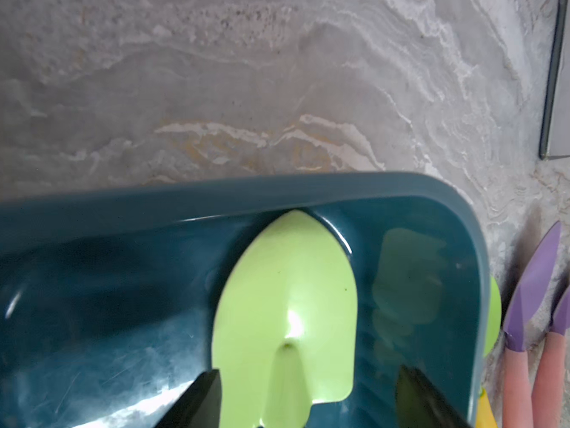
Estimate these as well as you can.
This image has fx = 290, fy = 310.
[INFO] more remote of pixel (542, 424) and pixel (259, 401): Pixel (542, 424)
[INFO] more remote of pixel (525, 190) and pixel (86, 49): Pixel (525, 190)
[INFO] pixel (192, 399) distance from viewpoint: 3 inches
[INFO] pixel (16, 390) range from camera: 4 inches
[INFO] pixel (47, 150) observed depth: 4 inches
